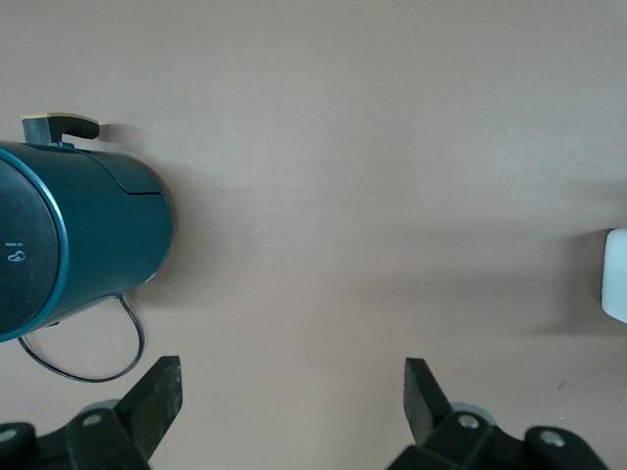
If the end effector should aim straight at the teal cylinder at x=73, y=246, what in-plane move is needed?
Answer:
left 24.0 cm; up 3.5 cm
Looking down the gripper's axis, how far ahead of the tips is the teal cylinder at x=73, y=246?
Answer:
22.7 cm
